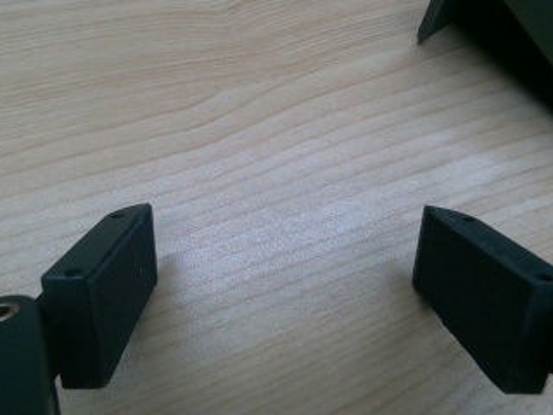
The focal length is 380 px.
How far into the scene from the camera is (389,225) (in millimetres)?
119

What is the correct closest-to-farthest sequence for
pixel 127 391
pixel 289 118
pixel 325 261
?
pixel 127 391, pixel 325 261, pixel 289 118

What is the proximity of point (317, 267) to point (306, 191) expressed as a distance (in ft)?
0.084

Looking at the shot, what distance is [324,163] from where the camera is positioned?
0.419 ft

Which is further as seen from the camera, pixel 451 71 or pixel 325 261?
pixel 451 71

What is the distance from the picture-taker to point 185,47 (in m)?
0.150

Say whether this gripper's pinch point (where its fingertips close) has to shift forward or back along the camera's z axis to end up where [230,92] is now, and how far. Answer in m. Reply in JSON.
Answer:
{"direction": "forward", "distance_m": 0.026}

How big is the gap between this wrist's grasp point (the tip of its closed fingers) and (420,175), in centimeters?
5.2

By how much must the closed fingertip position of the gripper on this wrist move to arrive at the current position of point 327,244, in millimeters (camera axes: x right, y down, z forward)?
(14, 4, 0)

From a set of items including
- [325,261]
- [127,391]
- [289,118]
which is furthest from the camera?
[289,118]

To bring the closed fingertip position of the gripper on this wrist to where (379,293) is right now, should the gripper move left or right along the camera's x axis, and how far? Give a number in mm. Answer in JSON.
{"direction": "right", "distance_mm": 28}

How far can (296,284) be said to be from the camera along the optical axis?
108 mm

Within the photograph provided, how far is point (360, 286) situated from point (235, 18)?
12.4cm

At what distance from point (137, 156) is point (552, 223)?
134 mm

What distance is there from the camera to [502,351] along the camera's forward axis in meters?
0.069

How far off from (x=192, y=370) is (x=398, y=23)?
0.159 m

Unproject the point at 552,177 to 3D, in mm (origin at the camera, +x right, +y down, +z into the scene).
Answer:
(91, -10, 131)

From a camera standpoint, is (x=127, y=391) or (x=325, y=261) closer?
(x=127, y=391)

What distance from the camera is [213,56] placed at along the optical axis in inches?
5.86

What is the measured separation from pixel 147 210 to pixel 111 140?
5.3cm

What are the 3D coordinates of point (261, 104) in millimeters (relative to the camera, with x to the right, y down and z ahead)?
(-6, -38, 138)

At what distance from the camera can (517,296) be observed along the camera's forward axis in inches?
2.60

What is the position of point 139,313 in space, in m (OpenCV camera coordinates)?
(-0.031, 0.024, 0.081)

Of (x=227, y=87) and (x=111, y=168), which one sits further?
(x=227, y=87)

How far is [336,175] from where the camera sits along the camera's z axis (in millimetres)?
126

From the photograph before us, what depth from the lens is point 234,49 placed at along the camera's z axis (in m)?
0.151
